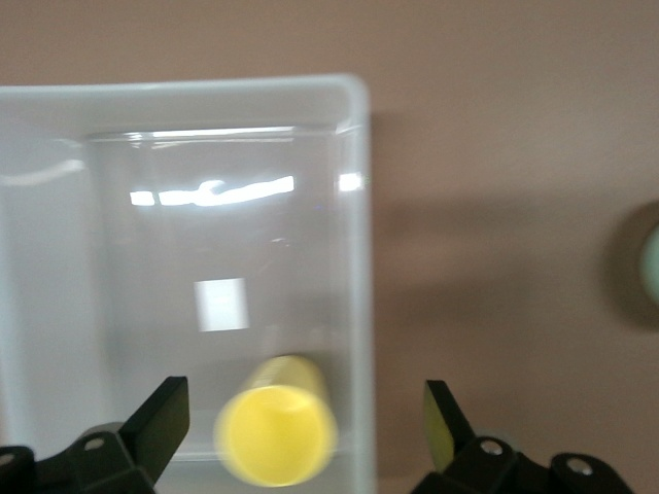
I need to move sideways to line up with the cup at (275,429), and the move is four centimetres to the left.
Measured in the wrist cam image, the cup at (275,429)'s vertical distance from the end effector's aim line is ten centimetres down.
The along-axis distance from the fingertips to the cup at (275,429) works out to sixteen centimetres.
